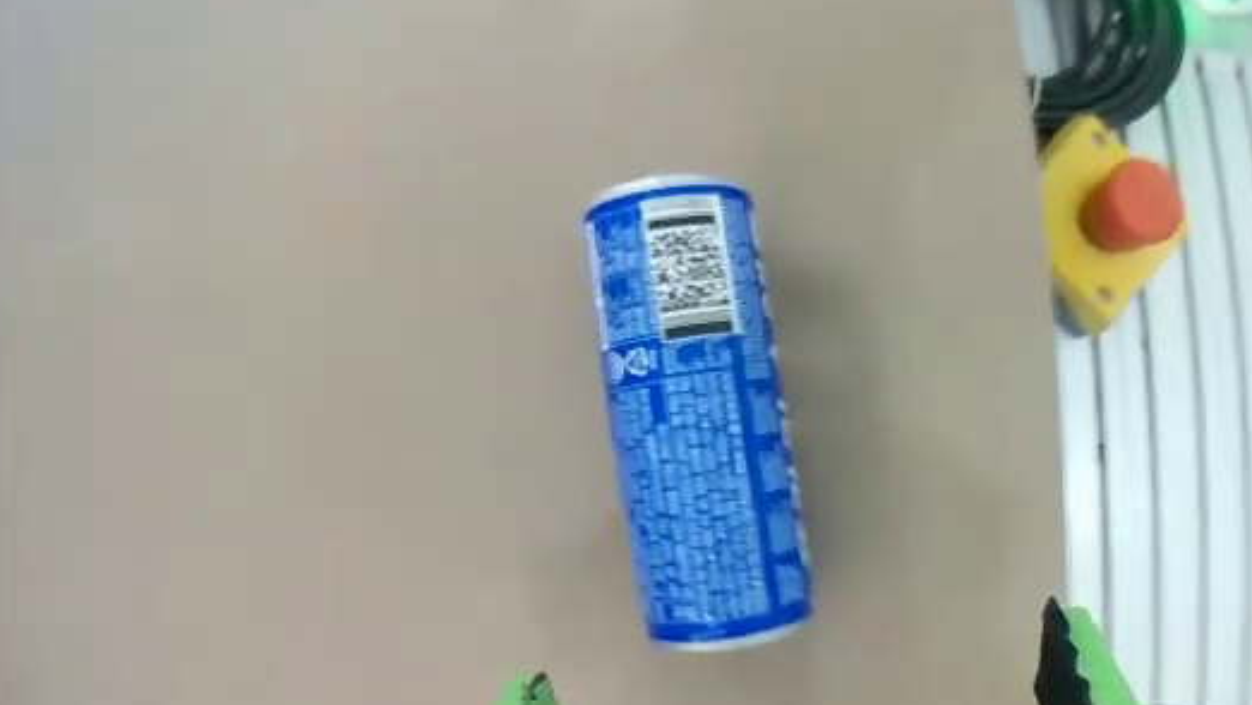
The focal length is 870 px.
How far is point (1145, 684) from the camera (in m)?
0.428
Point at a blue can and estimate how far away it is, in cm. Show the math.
Pixel: (689, 358)
Endpoints: (660, 178), (734, 645)
Apparent size = sqrt((734 - 660)**2 + (645 - 178)**2) = 473 px
Physical size ~ 13.1 cm
Distance from the camera = focal length * physical size / apparent size = 870 * 13.1 / 473 = 24.1 cm
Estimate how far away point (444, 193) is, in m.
0.284
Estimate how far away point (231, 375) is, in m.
0.281
